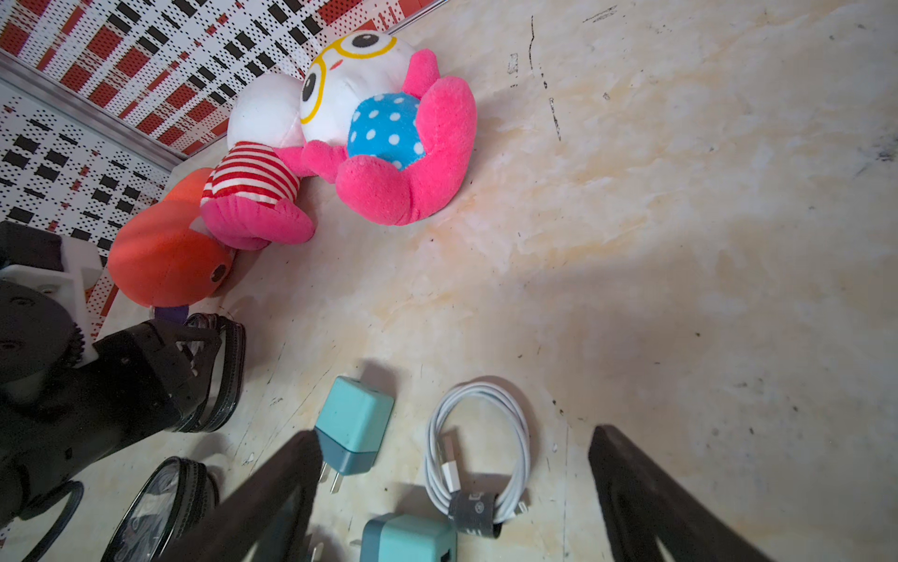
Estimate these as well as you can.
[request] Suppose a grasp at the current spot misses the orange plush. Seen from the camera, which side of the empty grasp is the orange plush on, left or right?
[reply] Left.
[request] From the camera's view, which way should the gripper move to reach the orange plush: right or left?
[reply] Left.
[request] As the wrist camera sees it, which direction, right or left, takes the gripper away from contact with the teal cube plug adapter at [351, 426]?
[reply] Right.
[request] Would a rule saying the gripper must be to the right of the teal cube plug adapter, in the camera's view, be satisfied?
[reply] Yes.
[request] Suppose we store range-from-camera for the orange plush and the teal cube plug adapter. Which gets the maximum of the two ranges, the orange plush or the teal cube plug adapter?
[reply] The orange plush.
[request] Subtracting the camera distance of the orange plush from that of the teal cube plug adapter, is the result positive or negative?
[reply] Negative.
